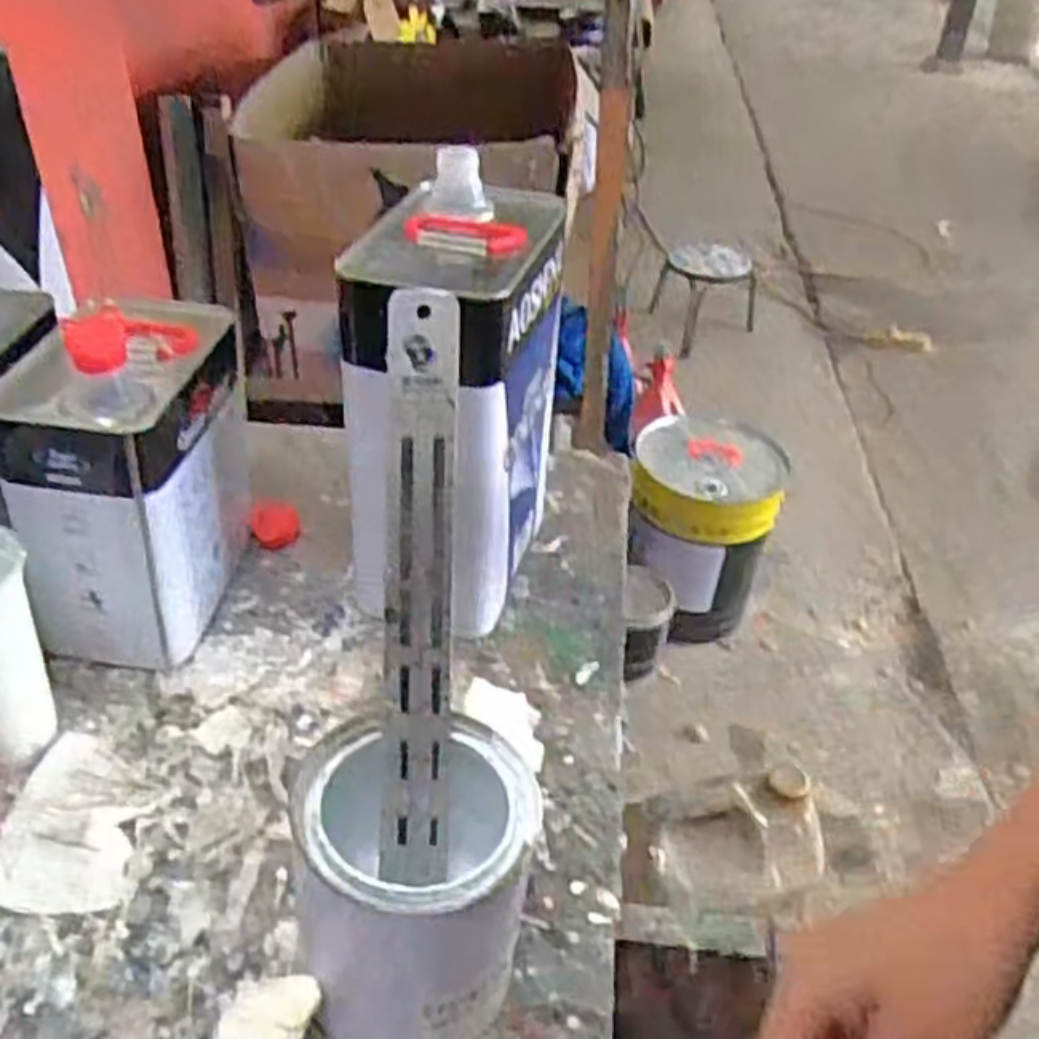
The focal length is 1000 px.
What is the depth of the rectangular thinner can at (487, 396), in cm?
68.8
